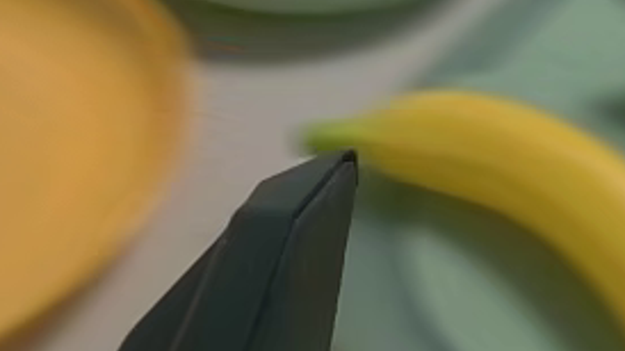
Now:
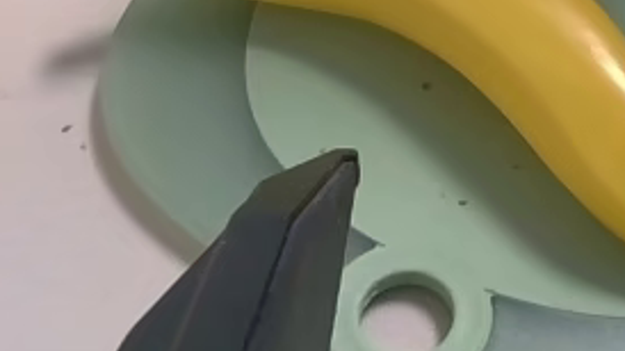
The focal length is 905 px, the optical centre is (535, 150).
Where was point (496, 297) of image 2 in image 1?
out of view
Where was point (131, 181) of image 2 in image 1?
hidden
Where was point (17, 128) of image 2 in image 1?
hidden
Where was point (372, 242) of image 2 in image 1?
out of view
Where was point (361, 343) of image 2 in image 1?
out of view
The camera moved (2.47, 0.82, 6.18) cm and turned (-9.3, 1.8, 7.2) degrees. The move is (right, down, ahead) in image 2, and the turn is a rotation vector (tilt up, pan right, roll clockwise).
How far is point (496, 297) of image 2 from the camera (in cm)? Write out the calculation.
In image 1: out of view, so can't triangulate
Depth by eye: about 18.8 cm
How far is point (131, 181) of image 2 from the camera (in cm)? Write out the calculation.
In image 1: hidden, so can't triangulate
Depth by eye: about 20.2 cm
